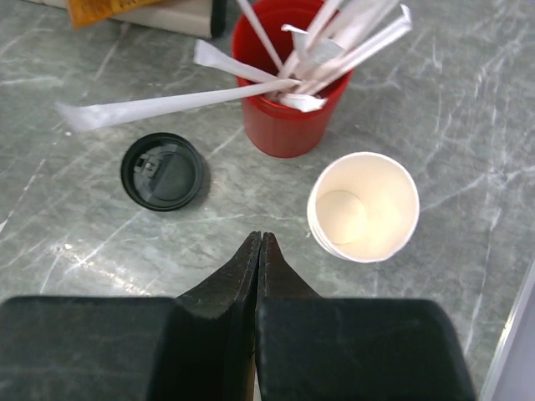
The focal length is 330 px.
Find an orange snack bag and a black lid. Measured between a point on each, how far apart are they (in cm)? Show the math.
Orange snack bag: pixel (84, 14), depth ≈ 37.9 cm
Black lid: pixel (162, 167), depth ≈ 39.2 cm
Difference across the image ≈ 19.8 cm
Depth difference = 39.2 - 37.9 = 1.3 cm
Straight-line distance = sqrt(difference across the image^2 + depth difference^2) = sqrt(19.8^2 + 1.3^2) = 19.8 cm
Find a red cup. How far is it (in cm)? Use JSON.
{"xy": [282, 131], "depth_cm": 32.0}
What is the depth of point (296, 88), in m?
0.32
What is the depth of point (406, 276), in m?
0.40
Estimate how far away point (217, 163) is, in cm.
41.3
